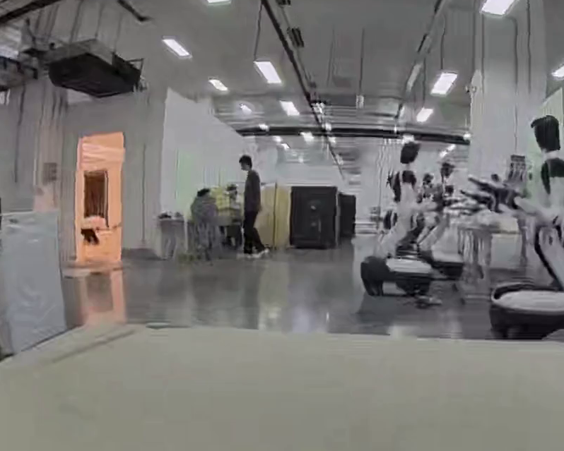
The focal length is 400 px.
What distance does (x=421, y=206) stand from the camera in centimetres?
367.5

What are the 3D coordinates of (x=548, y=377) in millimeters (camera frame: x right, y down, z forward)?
(524, 293, 630)

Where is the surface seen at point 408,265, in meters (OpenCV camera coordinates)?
(1.184, 0.368, 3.652)

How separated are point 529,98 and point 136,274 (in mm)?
6282

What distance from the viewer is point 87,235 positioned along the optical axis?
23.640 ft

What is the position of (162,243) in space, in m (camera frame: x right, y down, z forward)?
(-2.089, 0.242, 6.919)

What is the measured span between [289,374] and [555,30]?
7.82m

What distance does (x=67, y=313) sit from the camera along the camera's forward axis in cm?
339.3

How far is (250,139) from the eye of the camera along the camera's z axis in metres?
8.39

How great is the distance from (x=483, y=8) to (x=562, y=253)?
11.229 feet

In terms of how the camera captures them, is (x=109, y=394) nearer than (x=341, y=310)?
Yes

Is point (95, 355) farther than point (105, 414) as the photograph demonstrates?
Yes

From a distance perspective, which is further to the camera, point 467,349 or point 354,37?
point 354,37

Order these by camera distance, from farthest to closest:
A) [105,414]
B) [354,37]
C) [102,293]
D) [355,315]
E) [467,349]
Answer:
[354,37], [102,293], [355,315], [467,349], [105,414]

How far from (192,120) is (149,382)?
296.06 inches

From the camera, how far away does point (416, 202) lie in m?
3.68

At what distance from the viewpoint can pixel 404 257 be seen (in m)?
3.99

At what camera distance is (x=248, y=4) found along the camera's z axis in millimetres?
6771

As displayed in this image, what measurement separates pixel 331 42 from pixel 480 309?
22.682ft

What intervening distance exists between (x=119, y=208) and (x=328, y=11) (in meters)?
5.27

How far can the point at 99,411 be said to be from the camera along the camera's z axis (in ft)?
1.90

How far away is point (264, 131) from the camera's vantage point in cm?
828.3

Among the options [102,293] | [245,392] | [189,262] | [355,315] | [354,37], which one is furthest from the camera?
[354,37]
